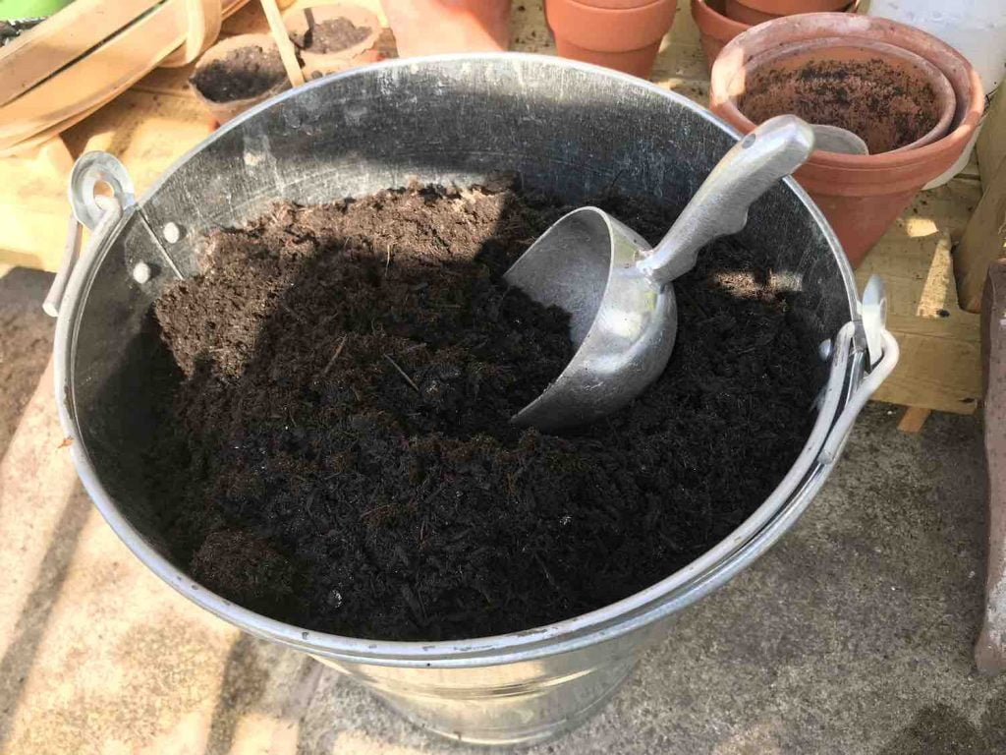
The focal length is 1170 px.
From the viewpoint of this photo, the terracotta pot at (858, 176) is 49 cm away.
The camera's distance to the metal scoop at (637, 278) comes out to 43 cm.
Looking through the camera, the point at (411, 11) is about 60 cm away.
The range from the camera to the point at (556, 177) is 50 cm.
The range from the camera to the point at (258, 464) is 42 cm.
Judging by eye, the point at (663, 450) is 42 cm from the camera.
